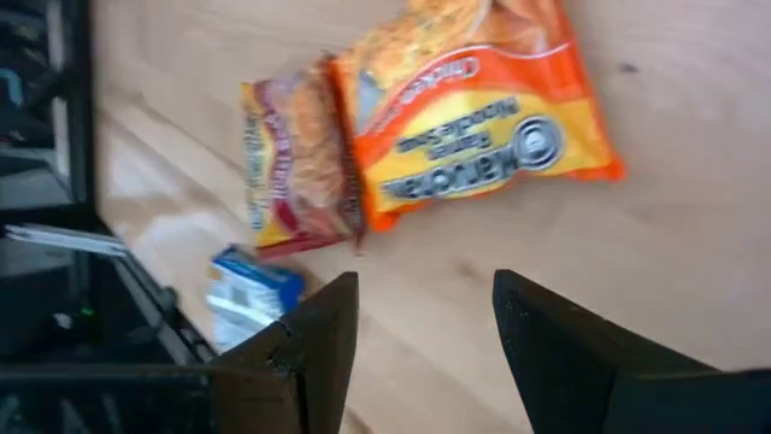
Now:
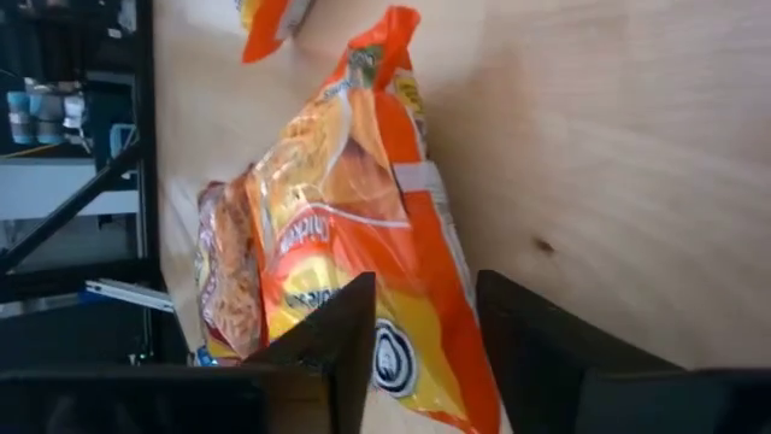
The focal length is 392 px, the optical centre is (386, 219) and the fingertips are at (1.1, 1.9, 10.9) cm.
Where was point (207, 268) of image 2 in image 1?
[272, 151]
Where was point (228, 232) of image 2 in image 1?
[314, 107]
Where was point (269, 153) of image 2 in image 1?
[374, 30]
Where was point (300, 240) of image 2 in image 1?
[433, 86]
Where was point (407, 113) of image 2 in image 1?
out of view
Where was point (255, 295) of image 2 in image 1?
[340, 164]
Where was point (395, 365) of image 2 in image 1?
[544, 146]
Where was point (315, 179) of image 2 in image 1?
[460, 29]
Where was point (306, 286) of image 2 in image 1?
[436, 122]
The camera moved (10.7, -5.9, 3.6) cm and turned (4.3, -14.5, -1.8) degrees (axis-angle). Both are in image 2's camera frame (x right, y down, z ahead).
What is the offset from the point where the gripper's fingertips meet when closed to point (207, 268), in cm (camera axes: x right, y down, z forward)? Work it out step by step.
Same point in image 1: (272, 151)
Lens distortion: small
Without the rotation = (272, 151) rotated by (-4.3, 14.5, 1.8) degrees = (377, 181)
Parallax in x = 377 - 207 = 170 px
Pixels from centre = 377 - 386 = -9 px
Depth = (focal length · move right - pixels from centre · move ahead) / parallax = (392 · 10.7 - (-9) · 3.6) / 170 = (4194.4 - (-32.4)) / 170 = 4226.8 / 170 = 24.9 cm
Right of the camera = (x - centre x) · depth / focal length = (207 - 386) · 24.9 / 392 = -11.4 cm
Down from the camera = (y - centre y) · depth / focal length = (268 - 219) · 24.9 / 392 = 3.1 cm
From the fingertips = (right, down, depth) - fingertips = (-11.4, 3.1, 24.9) - (1.1, 1.9, 10.9) = (-12.5, 1.2, 14.0) cm
Between the fingers? no
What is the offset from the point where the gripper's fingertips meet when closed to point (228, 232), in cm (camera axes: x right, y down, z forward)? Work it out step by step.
Same point in image 1: (314, 107)
Lens distortion: small
Without the rotation = (314, 107) rotated by (-4.3, 14.5, 1.8) degrees = (417, 139)
Parallax in x = 417 - 228 = 189 px
Pixels from centre = 417 - 386 = 31 px
Depth = (focal length · move right - pixels from centre · move ahead) / parallax = (392 · 10.7 - 31 · 3.6) / 189 = (4194.4 - 111.6) / 189 = 4082.8 / 189 = 21.6 cm
Right of the camera = (x - centre x) · depth / focal length = (228 - 386) · 21.6 / 392 = -8.7 cm
Down from the camera = (y - centre y) · depth / focal length = (232 - 219) · 21.6 / 392 = 0.7 cm
From the fingertips = (right, down, depth) - fingertips = (-8.7, 0.7, 21.6) - (1.1, 1.9, 10.9) = (-9.8, -1.2, 10.7) cm
Between the fingers? no
